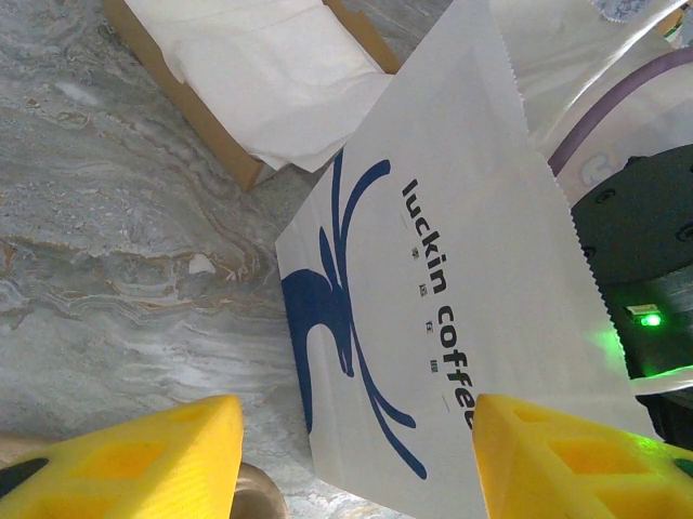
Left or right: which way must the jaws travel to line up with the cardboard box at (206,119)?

left

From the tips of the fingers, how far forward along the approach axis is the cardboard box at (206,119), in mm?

311 mm

